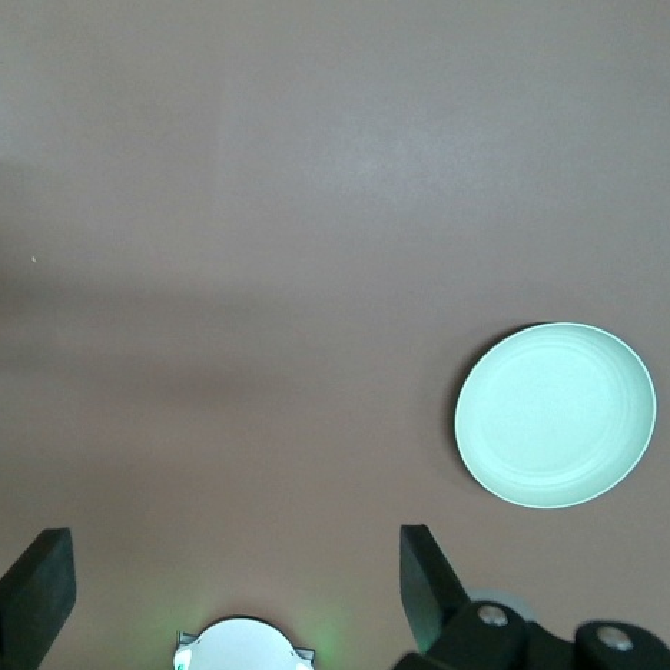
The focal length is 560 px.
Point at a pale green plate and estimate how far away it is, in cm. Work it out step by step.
Position in the image: (554, 411)
Edges: (455, 415), (654, 415)
Size in pixels = 654 - 455 = 199 px
Real size ≈ 22.6 cm
Depth = focal length * real size / size in pixels = 560 * 22.6 / 199 = 63.6 cm
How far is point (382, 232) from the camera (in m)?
0.61
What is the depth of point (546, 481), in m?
0.65
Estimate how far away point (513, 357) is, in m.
0.63
